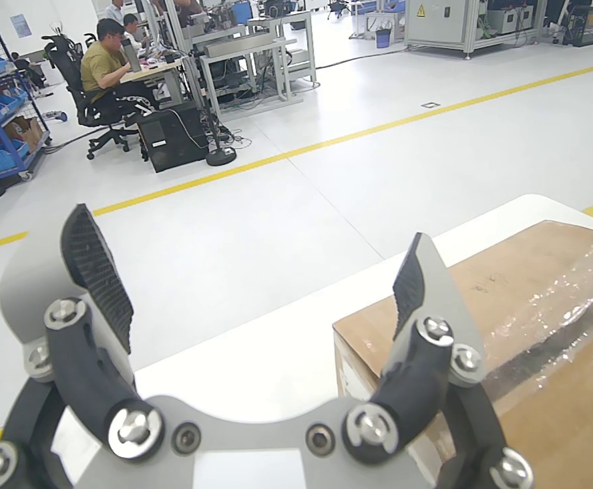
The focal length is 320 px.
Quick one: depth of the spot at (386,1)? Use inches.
199.5 in
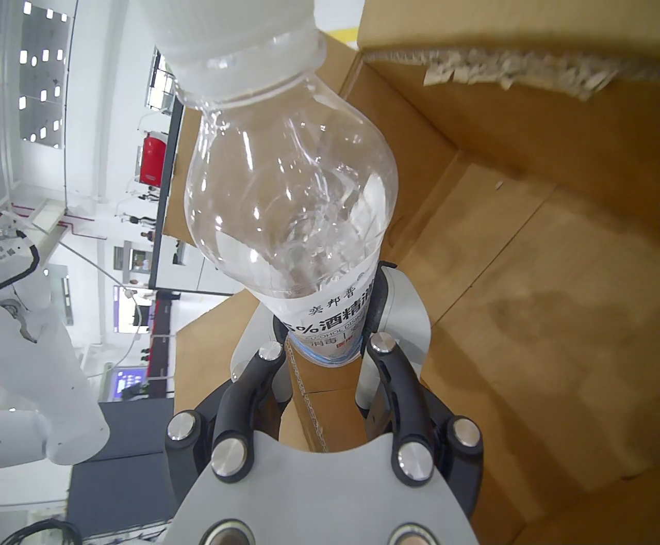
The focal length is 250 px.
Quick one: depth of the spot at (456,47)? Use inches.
4.4 in
